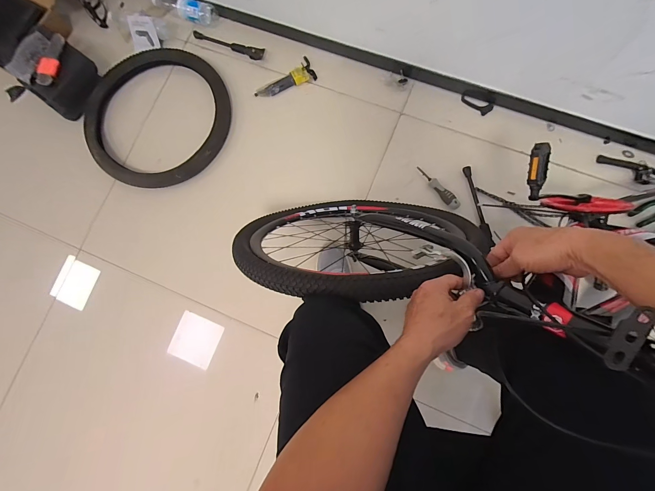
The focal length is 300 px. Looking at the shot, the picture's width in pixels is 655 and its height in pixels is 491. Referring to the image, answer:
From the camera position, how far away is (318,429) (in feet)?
0.971

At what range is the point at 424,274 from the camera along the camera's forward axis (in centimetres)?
44.9

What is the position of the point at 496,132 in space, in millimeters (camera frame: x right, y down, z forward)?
(514, -345, 917)

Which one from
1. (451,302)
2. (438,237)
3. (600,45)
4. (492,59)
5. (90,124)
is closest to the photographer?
(451,302)

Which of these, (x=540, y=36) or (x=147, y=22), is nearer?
(x=540, y=36)

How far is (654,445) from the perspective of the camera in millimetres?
336

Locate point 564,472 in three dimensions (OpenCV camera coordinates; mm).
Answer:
(293, 281, 372)

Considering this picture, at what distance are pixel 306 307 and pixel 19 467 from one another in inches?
58.44

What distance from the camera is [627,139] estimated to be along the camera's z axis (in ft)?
2.894

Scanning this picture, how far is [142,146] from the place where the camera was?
986 mm

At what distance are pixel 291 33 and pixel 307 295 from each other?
914 mm

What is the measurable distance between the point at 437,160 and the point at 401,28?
0.392 metres

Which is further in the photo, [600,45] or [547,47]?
[547,47]

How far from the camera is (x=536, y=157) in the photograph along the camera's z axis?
1.937ft

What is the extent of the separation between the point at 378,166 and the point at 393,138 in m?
0.099

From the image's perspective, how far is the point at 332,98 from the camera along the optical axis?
98.4 cm

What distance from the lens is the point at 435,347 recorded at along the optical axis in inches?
13.57

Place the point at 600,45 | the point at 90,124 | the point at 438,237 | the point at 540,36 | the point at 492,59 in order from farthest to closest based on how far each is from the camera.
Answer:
the point at 90,124, the point at 492,59, the point at 540,36, the point at 600,45, the point at 438,237

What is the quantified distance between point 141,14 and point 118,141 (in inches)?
16.00

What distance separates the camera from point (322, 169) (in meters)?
1.007

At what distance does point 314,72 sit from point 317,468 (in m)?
1.039

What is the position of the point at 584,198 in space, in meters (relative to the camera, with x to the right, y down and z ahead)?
(0.581, -0.106, 0.679)

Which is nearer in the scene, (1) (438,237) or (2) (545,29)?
(1) (438,237)
